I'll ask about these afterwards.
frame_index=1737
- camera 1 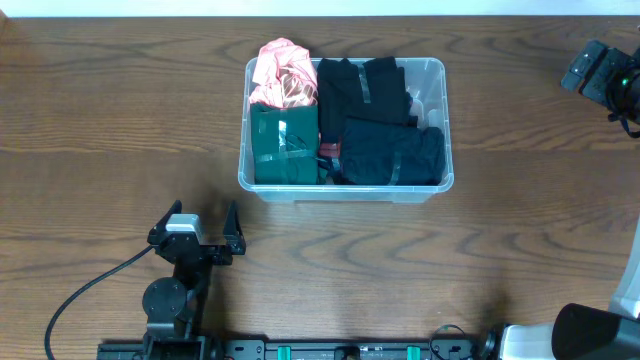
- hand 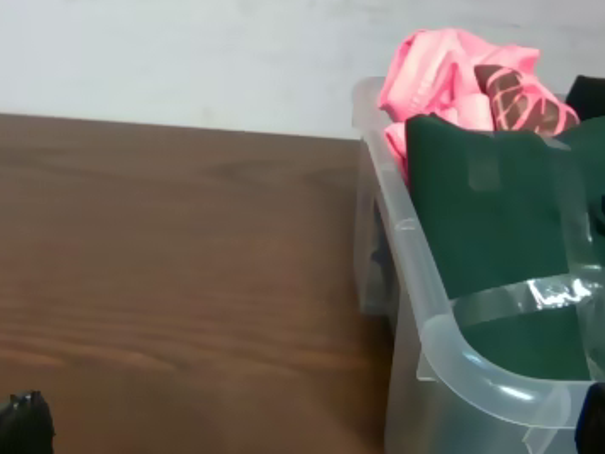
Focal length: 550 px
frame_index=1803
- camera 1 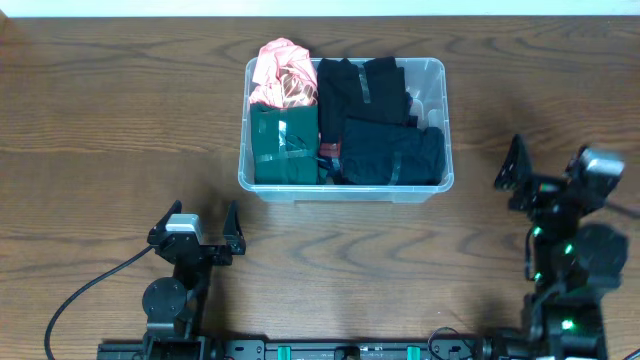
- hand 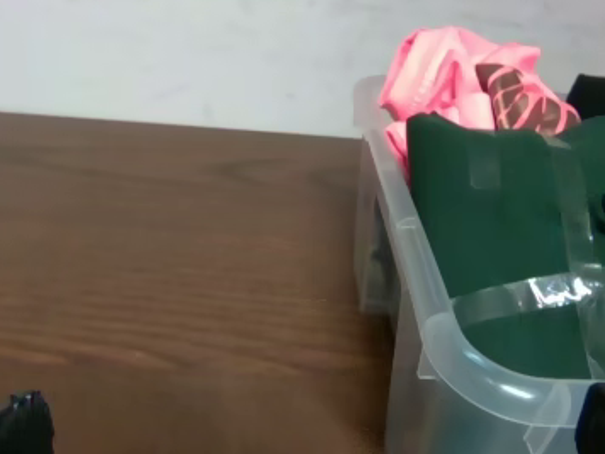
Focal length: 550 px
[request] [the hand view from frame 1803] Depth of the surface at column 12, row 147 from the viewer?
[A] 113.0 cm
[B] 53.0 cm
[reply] [B] 53.0 cm
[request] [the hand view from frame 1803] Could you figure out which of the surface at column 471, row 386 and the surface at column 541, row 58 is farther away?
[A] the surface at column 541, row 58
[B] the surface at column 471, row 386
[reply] [A] the surface at column 541, row 58
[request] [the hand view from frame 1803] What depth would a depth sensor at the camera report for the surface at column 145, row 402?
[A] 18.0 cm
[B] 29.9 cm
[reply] [B] 29.9 cm
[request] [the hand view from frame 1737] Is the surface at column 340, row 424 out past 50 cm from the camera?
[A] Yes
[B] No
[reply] [B] No
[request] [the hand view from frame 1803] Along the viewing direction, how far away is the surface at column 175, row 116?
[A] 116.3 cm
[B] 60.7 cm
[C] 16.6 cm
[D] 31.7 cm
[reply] [B] 60.7 cm
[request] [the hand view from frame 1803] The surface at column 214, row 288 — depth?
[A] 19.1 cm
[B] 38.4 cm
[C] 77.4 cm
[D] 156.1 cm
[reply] [B] 38.4 cm
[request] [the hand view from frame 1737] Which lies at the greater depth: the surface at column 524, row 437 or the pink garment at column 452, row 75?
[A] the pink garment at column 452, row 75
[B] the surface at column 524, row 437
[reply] [A] the pink garment at column 452, row 75
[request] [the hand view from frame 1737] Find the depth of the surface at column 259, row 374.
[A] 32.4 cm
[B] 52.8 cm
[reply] [A] 32.4 cm
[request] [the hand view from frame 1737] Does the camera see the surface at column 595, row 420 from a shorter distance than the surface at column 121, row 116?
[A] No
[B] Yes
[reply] [B] Yes
